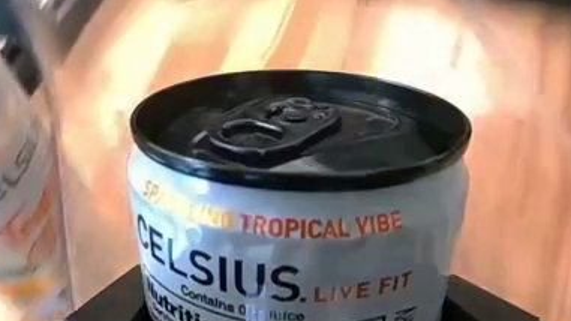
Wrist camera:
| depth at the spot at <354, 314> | 6.5 cm |
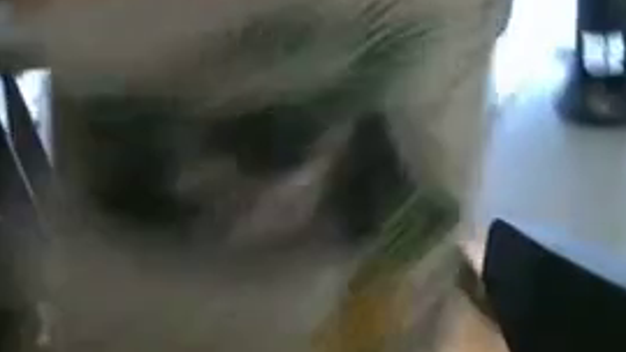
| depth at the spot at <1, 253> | 57.9 cm |
